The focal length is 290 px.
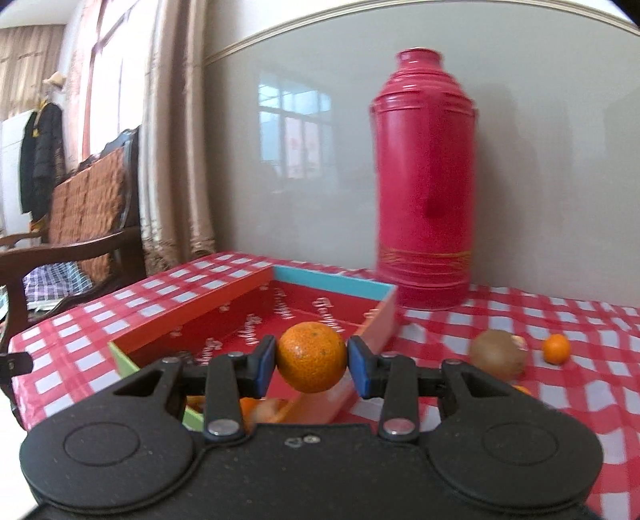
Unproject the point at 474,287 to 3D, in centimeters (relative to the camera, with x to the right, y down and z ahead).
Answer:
(27.1, 2.5, 44.7)

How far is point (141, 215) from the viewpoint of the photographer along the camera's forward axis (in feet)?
2.31

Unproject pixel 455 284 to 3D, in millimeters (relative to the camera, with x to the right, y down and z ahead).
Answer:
(198, 17, 381)

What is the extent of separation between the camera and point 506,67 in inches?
13.35

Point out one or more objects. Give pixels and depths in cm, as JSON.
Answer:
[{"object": "small orange fruit", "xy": [556, 349], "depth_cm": 22.8}, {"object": "box", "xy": [192, 316], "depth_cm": 29.4}, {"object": "kiwi", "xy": [498, 354], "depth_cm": 22.3}]

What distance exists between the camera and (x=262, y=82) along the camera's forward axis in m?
0.60

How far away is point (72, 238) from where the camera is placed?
1084 millimetres

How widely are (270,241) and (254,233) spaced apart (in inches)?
2.06

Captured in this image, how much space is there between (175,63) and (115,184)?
435 millimetres

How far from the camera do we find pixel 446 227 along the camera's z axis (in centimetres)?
35.6

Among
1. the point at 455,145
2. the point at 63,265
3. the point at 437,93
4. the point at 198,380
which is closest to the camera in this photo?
the point at 198,380

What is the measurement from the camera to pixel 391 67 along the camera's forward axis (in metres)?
0.45

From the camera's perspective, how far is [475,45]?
35.4 cm

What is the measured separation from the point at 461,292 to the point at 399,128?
0.24 meters

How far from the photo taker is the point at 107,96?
3.967 ft

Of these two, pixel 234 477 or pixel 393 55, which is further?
pixel 393 55

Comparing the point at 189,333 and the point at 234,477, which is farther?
the point at 189,333

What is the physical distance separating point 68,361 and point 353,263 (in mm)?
528
